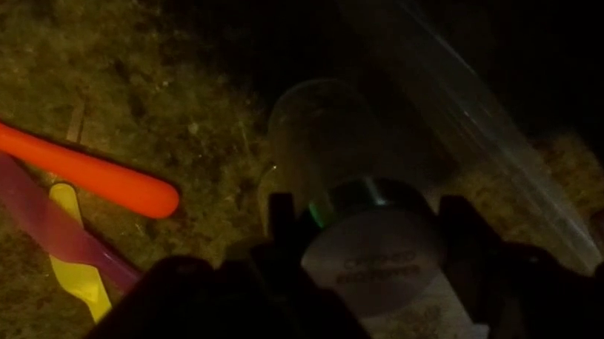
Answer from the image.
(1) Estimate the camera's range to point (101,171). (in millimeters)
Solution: 265 mm.
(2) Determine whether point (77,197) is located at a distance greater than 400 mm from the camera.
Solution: No.
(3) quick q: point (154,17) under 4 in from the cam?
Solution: No.
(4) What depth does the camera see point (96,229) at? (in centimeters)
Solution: 28.7 cm.
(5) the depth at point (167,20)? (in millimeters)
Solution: 230 mm.
